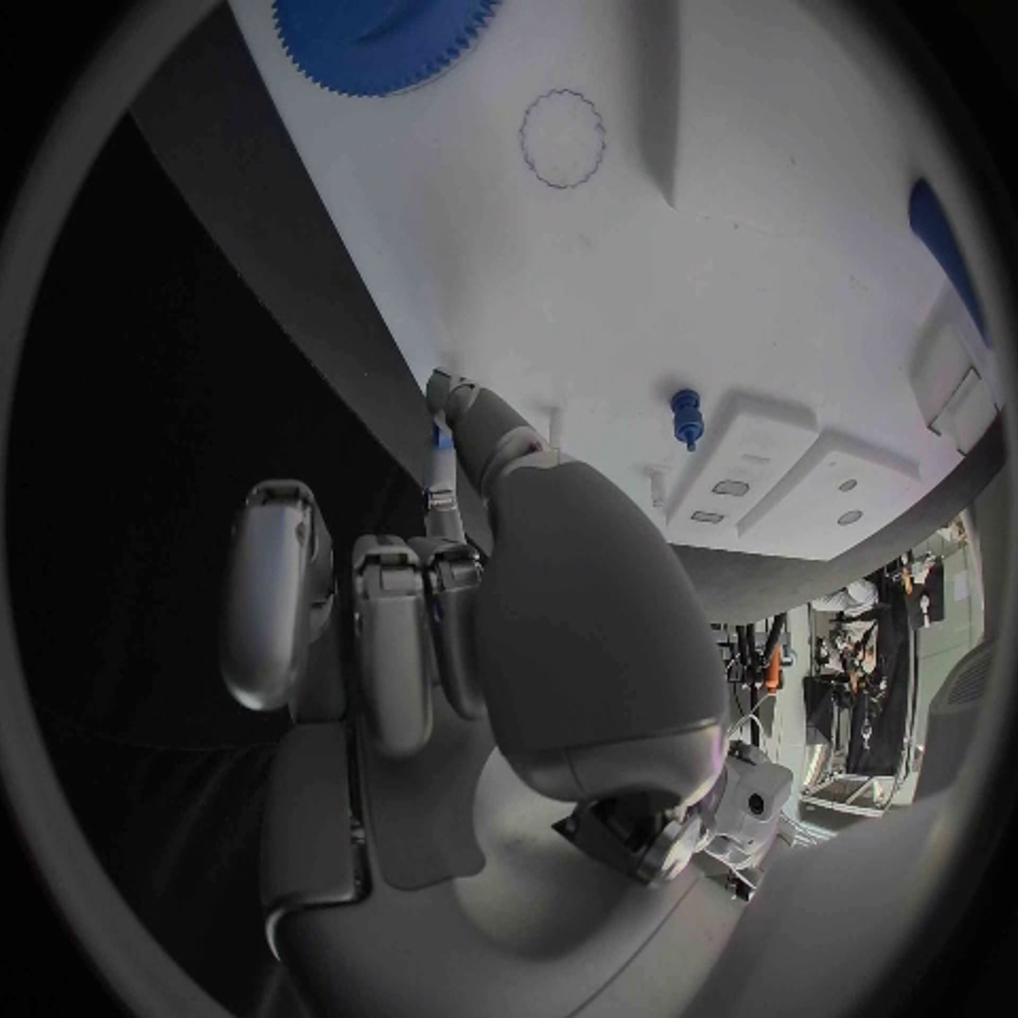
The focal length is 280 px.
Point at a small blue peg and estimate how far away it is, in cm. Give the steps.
Location: (686, 414)
Edge pixels: (684, 388), (691, 449)
Size in pixels = √((691 − 684)² + (449 − 388)²) = 61 px
Physical size ≈ 2.3 cm
Distance = focal length × physical size / size in pixels = 280 × 2.3 / 61 = 10.6 cm
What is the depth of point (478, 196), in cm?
6.8
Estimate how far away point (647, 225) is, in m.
0.063
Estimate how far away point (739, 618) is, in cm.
47.3
